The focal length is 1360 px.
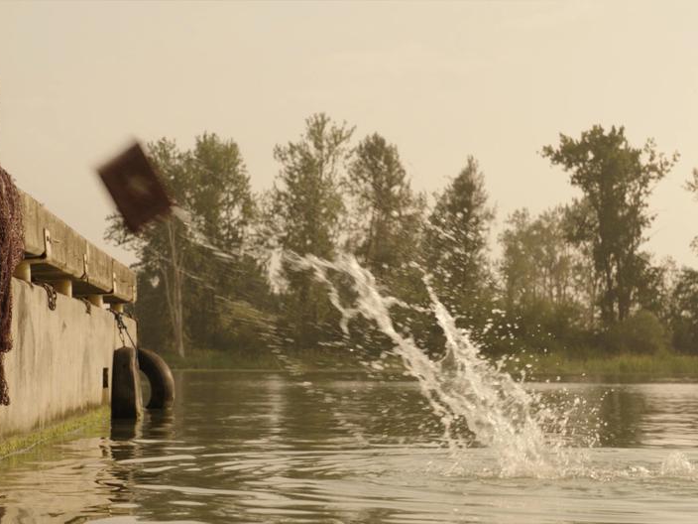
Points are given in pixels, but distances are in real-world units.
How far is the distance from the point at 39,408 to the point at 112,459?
217cm

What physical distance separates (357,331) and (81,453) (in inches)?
1945

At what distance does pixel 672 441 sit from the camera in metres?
16.1

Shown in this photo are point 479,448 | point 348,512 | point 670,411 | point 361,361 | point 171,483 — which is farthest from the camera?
point 361,361

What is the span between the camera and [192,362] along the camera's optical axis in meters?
67.2

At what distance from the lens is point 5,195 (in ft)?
37.6

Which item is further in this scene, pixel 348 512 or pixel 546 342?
pixel 546 342

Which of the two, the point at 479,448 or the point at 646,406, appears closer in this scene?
the point at 479,448

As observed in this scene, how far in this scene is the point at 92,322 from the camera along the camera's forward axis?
18097 millimetres

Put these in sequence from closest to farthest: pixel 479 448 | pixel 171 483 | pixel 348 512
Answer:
pixel 348 512
pixel 171 483
pixel 479 448

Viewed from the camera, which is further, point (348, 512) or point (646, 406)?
point (646, 406)

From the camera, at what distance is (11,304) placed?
11473 millimetres

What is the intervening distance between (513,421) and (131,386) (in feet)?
18.5

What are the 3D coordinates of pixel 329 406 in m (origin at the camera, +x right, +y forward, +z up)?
(-0.34, 24.01, -2.55)

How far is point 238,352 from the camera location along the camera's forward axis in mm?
69970

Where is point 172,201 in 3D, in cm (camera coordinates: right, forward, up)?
(-190, 1457, 64)

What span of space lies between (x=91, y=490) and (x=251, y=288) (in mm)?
67211

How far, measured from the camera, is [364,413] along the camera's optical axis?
2154 centimetres

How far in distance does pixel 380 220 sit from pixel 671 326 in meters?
17.4

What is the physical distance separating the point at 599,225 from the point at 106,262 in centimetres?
6294

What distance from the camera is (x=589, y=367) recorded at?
200 ft

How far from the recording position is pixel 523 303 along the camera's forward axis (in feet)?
251

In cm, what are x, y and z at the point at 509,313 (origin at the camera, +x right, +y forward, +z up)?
(827, 7041, -264)
